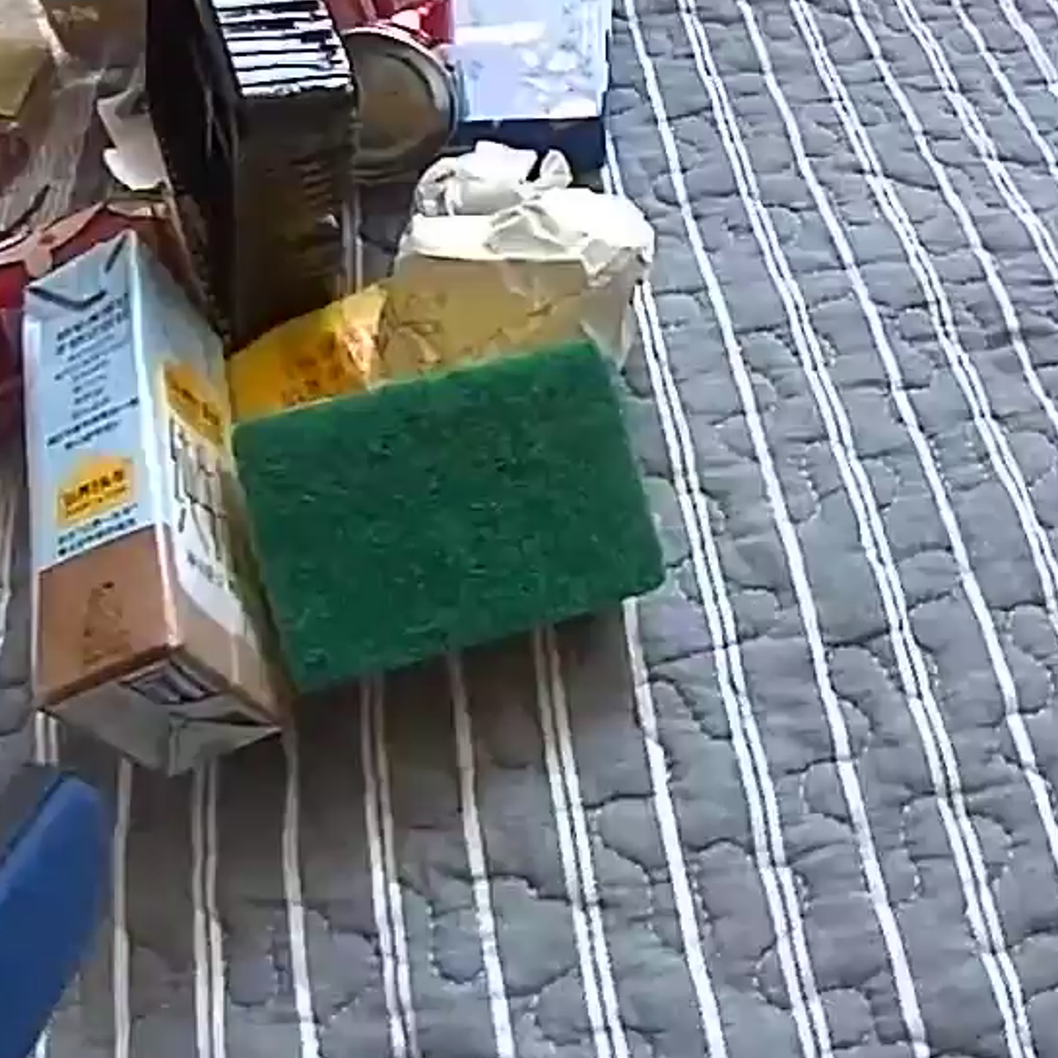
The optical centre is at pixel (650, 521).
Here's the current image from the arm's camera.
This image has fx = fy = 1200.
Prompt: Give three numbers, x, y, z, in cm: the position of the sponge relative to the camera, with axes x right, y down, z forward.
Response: (-2.9, 1.3, 25.3)

